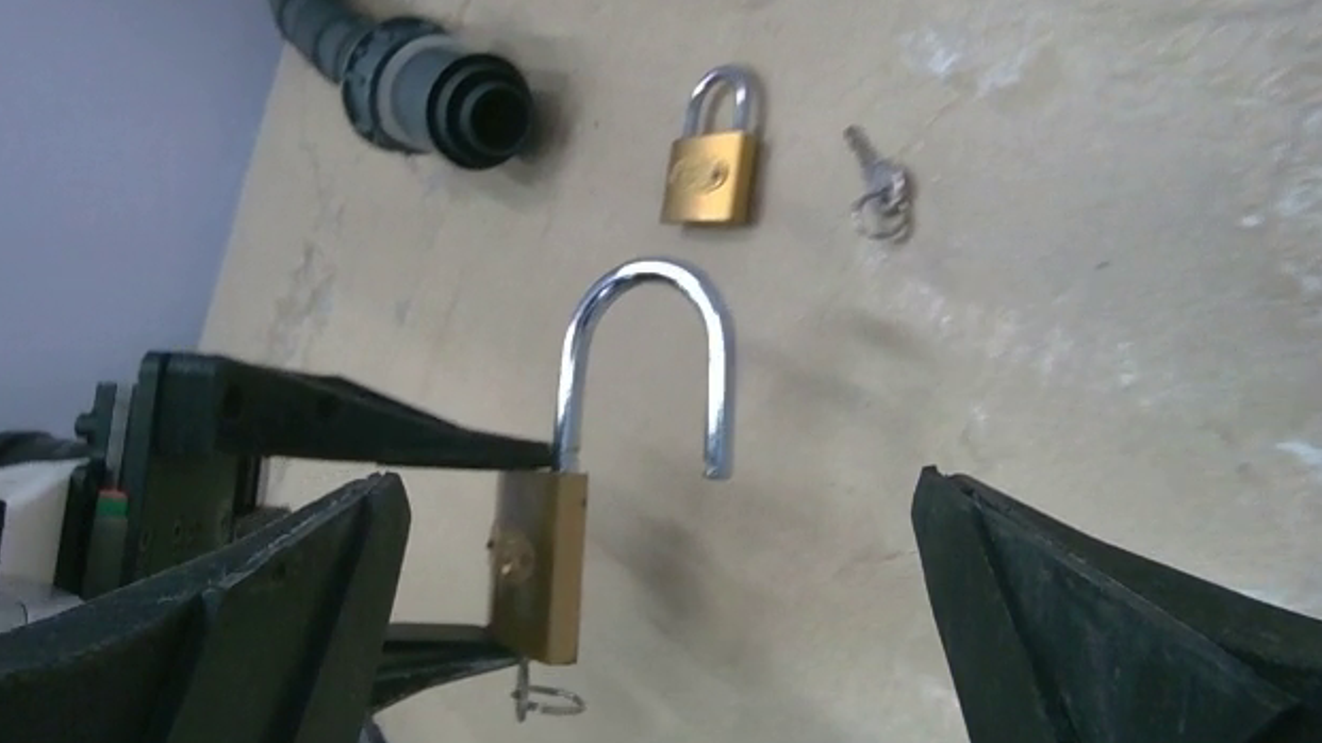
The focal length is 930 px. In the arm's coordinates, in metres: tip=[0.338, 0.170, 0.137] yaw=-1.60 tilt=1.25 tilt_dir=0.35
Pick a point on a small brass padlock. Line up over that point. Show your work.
Small brass padlock: pixel (712, 173)
Going straight down, the gripper lands at: (1040, 537)
Gap right in the picture ≈ -0.092 m
Gap up in the picture ≈ 0.126 m
Picture right, in the arm's axes = (cos(yaw), sin(yaw)) = (cos(-1.60), sin(-1.60)) = (-0.029, -1.000)
Picture up, in the arm's axes = (-sin(yaw), cos(yaw)) = (1.000, -0.029)
Move = gap right × picture right + gap up × picture up = -0.092 × (-0.029, -1.000) + 0.126 × (1.000, -0.029) = (0.129, 0.088) m
New position = tip + move = (0.338, 0.170) + (0.129, 0.088) = (0.467, 0.258) m
Distance to move = √(0.129² + 0.088²) = 0.156 m
Lined up to begin with (within 0.02 m)? 0.156 ≥ 0.02, so no
